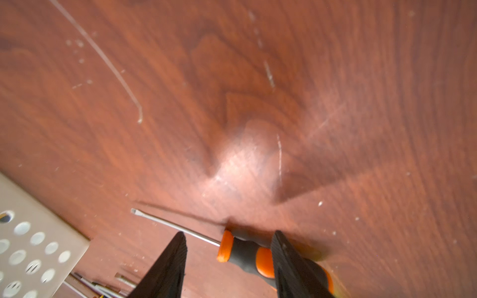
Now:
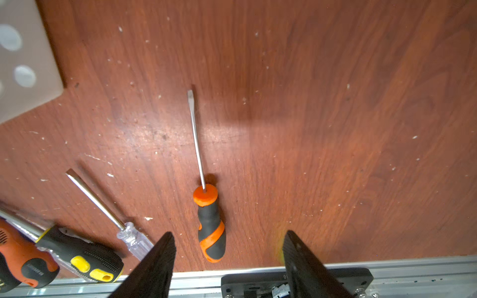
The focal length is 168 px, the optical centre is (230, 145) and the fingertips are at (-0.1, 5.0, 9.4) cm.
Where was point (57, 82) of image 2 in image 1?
[83, 243]
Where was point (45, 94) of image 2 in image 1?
[78, 254]
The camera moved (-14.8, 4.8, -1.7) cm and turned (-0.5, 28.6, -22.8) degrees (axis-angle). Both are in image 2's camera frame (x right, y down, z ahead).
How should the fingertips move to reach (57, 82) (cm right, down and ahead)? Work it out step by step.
Same point in image 1: (83, 243)
Lens distortion: small
Corrected for the turn = (83, 243) rotated by (0.5, -28.6, 22.8) degrees = (-325, 190)
Disparity in x = -325 - 57 = -382 px
Pixels from centre = -325 - 230 = -555 px
Depth = (focal length · move right - pixels from centre · move ahead) / disparity = (168 · (-14.8) - (-555) · (-1.7)) / (-382) = (-2486.4 - 943.5) / (-382) = -3429.9 / (-382) = 9.0 cm
Right of the camera ≈ -9.3 cm
Down from the camera ≈ -3.2 cm
Offset = (right, down, depth) - fingertips = (-9.3, -3.2, 9.0) - (-0.1, 5.0, 9.4) = (-9.2, -8.2, -0.4) cm
Between the fingers? no
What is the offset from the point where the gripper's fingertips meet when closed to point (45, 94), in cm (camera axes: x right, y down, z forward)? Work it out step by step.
Same point in image 1: (78, 254)
Lens distortion: small
Corrected for the turn = (78, 254) rotated by (0.5, -28.6, 22.8) degrees = (-373, 213)
Disparity in x = -373 - 45 = -418 px
Pixels from centre = -373 - 230 = -603 px
Depth = (focal length · move right - pixels from centre · move ahead) / disparity = (168 · (-14.8) - (-603) · (-1.7)) / (-418) = (-2486.4 - 1025.1) / (-418) = -3511.5 / (-418) = 8.4 cm
Right of the camera ≈ -9.3 cm
Down from the camera ≈ -2.4 cm
Offset = (right, down, depth) - fingertips = (-9.3, -2.4, 8.4) - (-0.1, 5.0, 9.4) = (-9.2, -7.4, -1.0) cm
Between the fingers? no
